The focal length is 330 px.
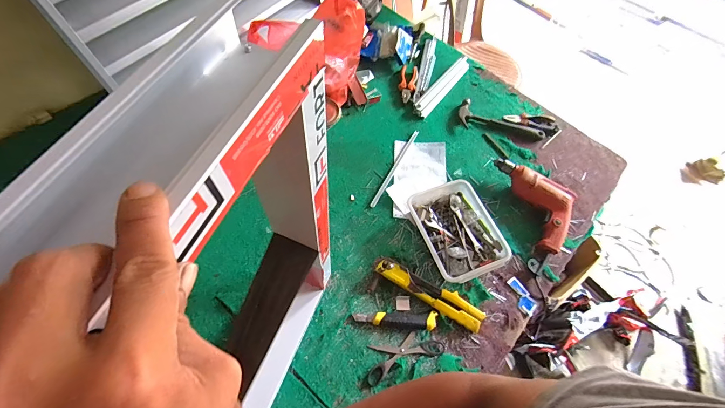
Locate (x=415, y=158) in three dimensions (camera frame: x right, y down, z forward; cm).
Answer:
(13.9, -12.1, 88.7)

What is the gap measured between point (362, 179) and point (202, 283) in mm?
436

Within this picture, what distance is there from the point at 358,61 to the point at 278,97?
0.904 metres

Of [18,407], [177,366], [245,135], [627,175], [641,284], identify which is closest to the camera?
[18,407]

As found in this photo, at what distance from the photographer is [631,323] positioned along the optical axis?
1351mm

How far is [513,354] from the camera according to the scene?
4.202 feet

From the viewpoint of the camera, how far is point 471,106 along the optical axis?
3.245 ft

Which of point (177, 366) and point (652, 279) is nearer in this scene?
point (177, 366)

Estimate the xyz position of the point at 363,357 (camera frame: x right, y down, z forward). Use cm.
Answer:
(0.3, 30.4, 66.5)

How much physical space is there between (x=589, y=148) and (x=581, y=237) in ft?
0.977

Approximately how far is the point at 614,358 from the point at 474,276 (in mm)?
1113

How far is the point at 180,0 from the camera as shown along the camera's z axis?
2.347ft

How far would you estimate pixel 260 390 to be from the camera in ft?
2.048

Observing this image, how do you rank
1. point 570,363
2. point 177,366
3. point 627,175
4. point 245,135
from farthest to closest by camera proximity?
point 627,175 > point 570,363 > point 245,135 > point 177,366

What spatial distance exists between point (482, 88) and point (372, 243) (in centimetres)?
62.8

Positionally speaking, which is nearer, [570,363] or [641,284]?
[570,363]

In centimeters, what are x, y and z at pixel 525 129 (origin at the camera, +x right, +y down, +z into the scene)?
(46.0, -21.2, 94.8)

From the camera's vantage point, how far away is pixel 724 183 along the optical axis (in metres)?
1.957

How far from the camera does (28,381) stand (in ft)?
0.300

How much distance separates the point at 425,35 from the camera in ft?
3.684

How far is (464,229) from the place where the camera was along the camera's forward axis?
770 millimetres

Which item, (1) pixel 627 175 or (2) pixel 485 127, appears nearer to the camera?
(2) pixel 485 127

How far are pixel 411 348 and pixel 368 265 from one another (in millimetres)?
192
